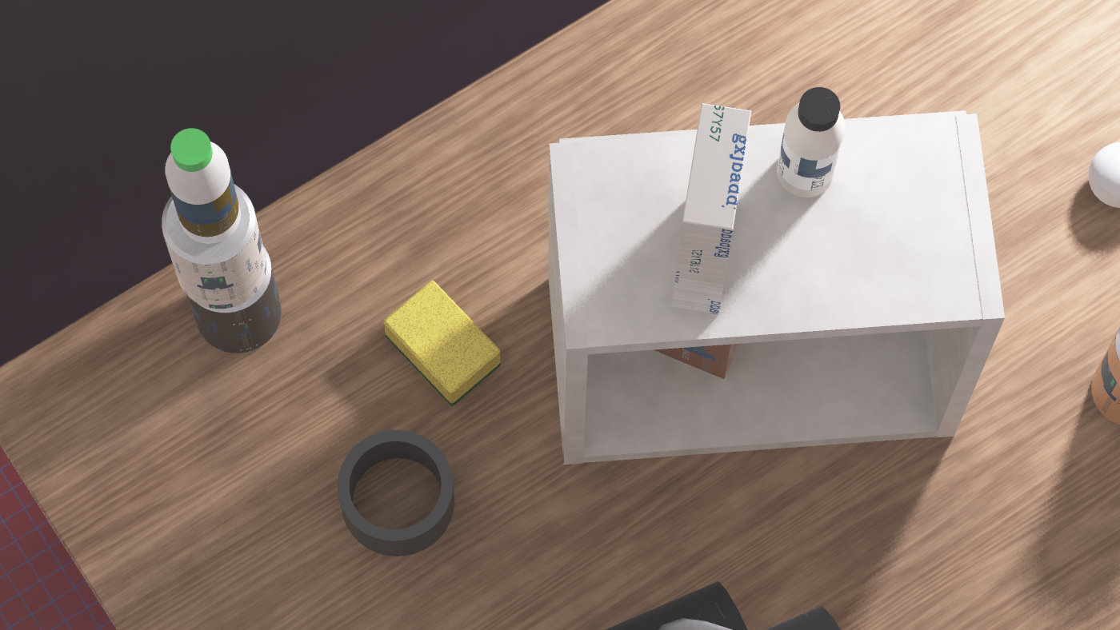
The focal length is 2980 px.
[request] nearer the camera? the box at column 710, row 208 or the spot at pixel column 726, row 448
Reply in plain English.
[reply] Of the box at column 710, row 208 and the spot at pixel column 726, row 448, the camera is closer to the box at column 710, row 208.
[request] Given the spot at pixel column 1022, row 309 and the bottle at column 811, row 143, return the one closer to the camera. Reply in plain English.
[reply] Of the spot at pixel column 1022, row 309 and the bottle at column 811, row 143, the one in front from the camera's view is the bottle at column 811, row 143.
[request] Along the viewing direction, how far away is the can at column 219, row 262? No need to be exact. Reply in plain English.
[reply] Seen from the camera, the can at column 219, row 262 lies at a depth of 2.3 meters.
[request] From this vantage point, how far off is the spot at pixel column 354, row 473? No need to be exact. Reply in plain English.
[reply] The estimated depth of the spot at pixel column 354, row 473 from the camera is 2.5 meters.
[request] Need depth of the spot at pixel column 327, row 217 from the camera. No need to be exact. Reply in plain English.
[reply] The spot at pixel column 327, row 217 appears at a camera distance of 2.6 meters.
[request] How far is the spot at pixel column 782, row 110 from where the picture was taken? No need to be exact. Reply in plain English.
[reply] The camera is separated from the spot at pixel column 782, row 110 by 2.6 meters.
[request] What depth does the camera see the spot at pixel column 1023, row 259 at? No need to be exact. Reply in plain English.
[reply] From the lens, the spot at pixel column 1023, row 259 is about 2.6 meters away.
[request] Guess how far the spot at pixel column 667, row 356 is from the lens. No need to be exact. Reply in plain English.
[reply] In this image, the depth of the spot at pixel column 667, row 356 is roughly 2.5 meters.
